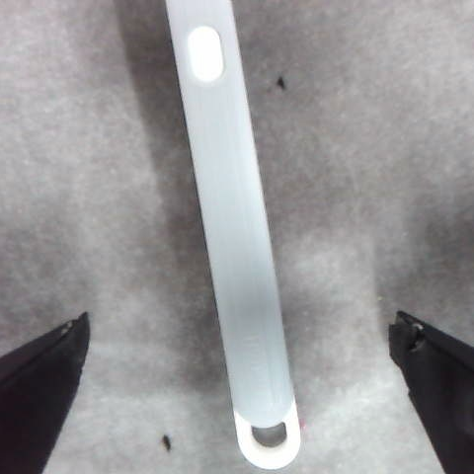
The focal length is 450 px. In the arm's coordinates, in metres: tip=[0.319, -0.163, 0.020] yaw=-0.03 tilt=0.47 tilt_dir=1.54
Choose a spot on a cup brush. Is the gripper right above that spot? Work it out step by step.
Cup brush: at (230, 227)
Going straight down, the gripper lands at: (242, 328)
Gap right in the image ≈ -0.003 m
Gap up in the image ≈ 0.029 m
Image right, in the arm's axes = (cos(yaw), sin(yaw)) = (cos(-0.03), sin(-0.03)) = (1.000, -0.030)
Image up, in the arm's axes = (-sin(yaw), cos(yaw)) = (0.030, 1.000)
Move = gap right * image right + gap up * image up = -0.003 * (1.000, -0.030) + 0.029 * (0.030, 1.000) = (-0.002, 0.029) m
Goal = tip + move = (0.319, -0.163) + (-0.002, 0.029) = (0.317, -0.134) m
Length of the move = sqrt((-0.002)^2 + 0.029^2) = 0.029 m
Lined up (within 0.02 m)? 0.029 >= 0.02, so no
